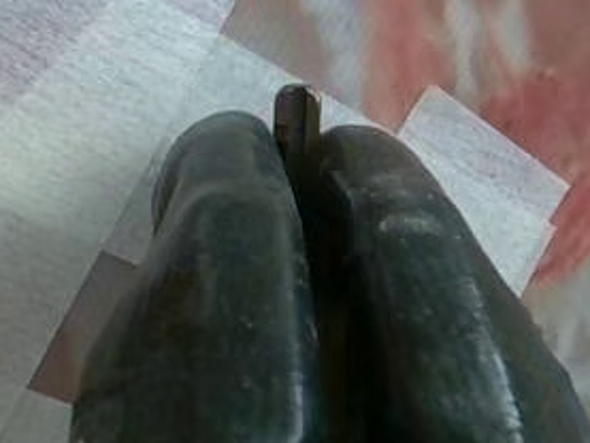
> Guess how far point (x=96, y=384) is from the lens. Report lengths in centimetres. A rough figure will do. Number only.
6
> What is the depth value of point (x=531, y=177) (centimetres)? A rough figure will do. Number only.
14
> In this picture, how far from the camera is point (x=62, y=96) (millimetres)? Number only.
107
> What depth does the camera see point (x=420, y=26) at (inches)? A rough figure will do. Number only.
5
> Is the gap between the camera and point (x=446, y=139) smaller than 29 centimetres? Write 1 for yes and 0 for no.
1
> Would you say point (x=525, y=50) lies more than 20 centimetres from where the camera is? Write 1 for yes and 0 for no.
0
